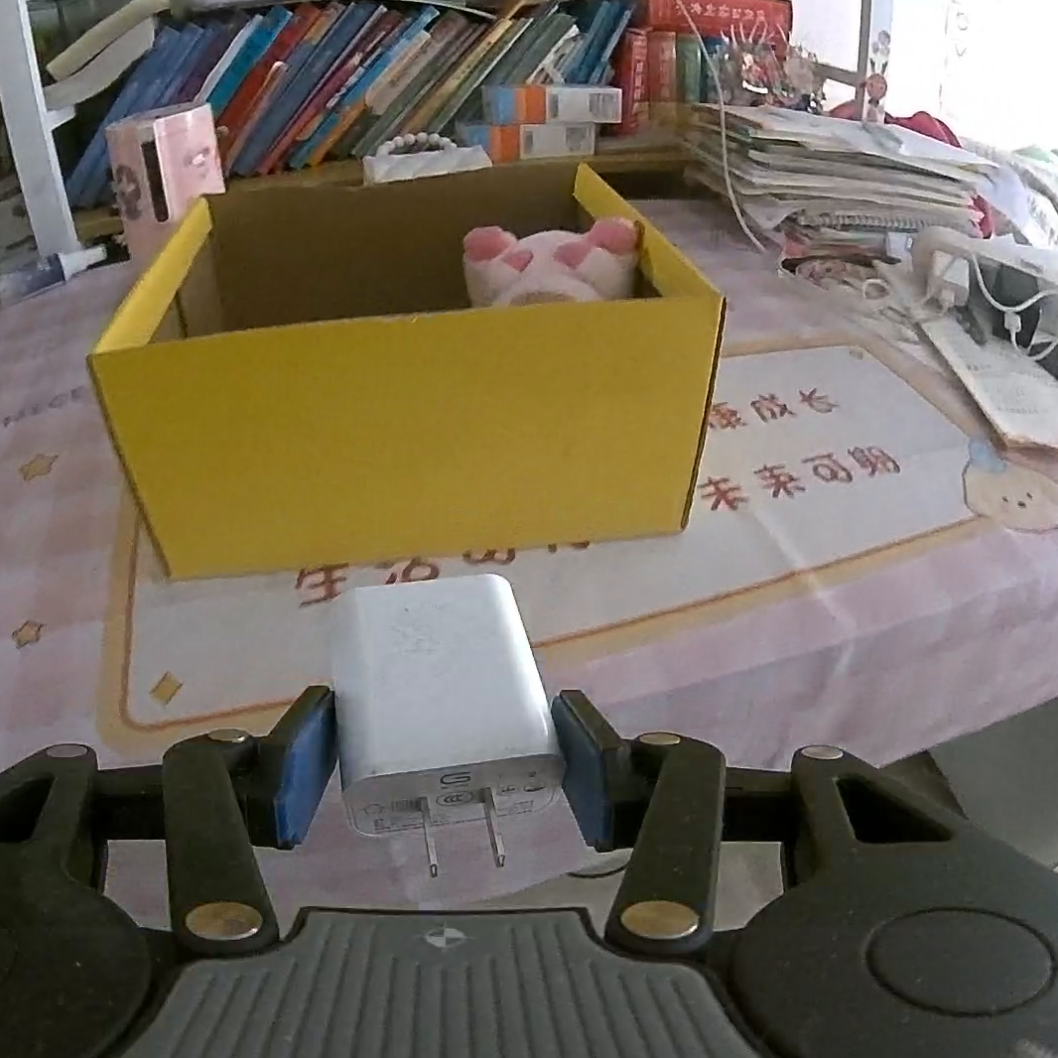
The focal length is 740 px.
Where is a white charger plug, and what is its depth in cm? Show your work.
Pixel: (442, 710)
Opposite edges: (339, 739), (550, 714)
Apparent span = √((550 - 339)² + (739 - 714)²) = 212 px
Real span ≈ 3.6 cm
Distance = focal length × real span / apparent span = 740 × 3.6 / 212 = 12.6 cm
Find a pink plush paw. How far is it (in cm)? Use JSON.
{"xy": [485, 243], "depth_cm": 33.9}
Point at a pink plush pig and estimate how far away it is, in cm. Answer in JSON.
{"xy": [546, 266], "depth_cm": 32.1}
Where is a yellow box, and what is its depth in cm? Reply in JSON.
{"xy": [298, 378], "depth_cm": 26.8}
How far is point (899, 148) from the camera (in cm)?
51.0
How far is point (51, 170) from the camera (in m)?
0.608
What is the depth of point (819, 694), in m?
0.308
